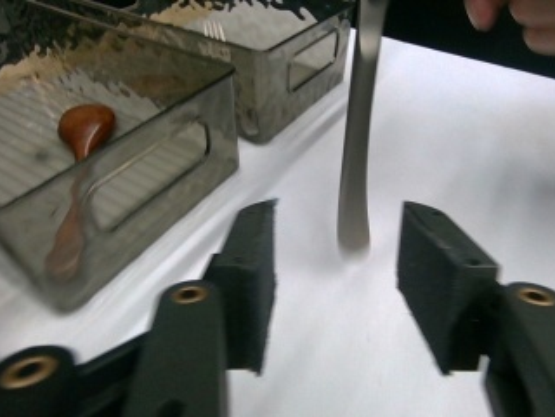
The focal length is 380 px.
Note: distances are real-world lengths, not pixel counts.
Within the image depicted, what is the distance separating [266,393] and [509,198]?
222 millimetres

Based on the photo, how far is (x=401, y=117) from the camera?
1.123ft

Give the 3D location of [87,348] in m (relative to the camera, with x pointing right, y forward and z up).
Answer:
(-0.093, 0.192, -0.069)

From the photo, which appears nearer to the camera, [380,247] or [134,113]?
[380,247]

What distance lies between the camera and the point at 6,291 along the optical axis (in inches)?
8.41

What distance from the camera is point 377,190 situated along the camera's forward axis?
27.5 centimetres

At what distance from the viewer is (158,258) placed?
23.0cm

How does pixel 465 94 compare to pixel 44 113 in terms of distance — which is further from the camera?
pixel 465 94

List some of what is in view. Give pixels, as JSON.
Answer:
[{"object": "knife handle", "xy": [358, 131]}]

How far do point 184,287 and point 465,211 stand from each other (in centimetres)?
24.1

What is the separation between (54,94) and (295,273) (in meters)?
0.289

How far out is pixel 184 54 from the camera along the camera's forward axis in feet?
0.832

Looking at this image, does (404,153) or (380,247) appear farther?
(404,153)

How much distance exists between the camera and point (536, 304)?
0.061 metres

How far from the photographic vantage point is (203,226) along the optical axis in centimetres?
24.8

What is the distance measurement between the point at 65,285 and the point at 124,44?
0.185 meters

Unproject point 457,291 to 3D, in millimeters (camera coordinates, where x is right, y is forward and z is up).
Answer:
(34, 69, -16)

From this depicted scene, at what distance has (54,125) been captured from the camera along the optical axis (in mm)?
323
